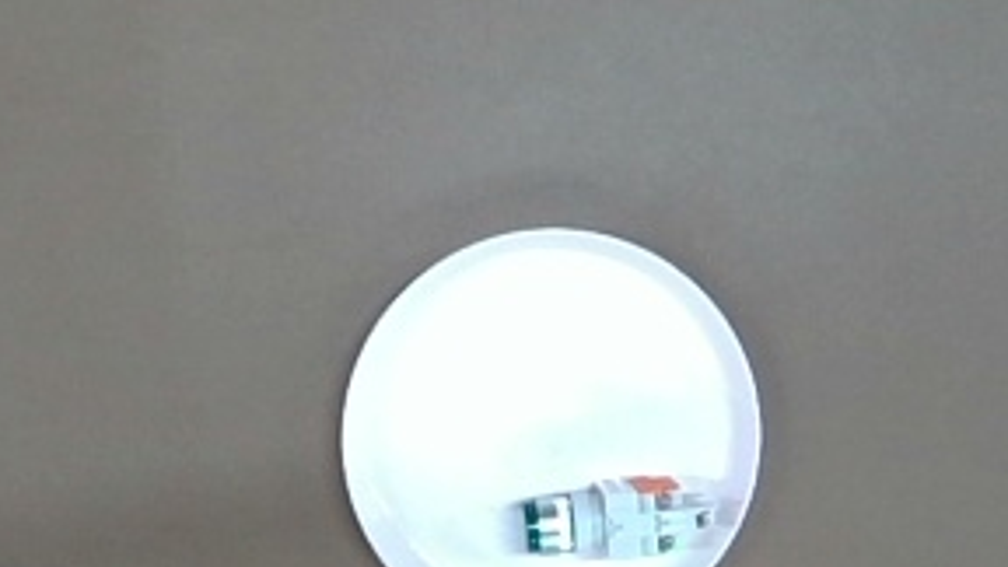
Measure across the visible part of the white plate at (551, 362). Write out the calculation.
True span ≈ 18.4 cm
Edge pixels: (344, 435), (757, 435)
Apparent span = 757 - 344 = 413 px
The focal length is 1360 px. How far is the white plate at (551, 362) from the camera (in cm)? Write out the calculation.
Depth = focal length × true span / apparent span = 1360 × 18.4 / 413 = 60.6 cm
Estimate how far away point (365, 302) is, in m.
0.608
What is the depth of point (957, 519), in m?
0.618
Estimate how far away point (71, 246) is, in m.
0.605
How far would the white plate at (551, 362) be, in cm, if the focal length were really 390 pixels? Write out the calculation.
Depth = focal length × true span / apparent span = 390 × 18.4 / 413 = 17.4 cm
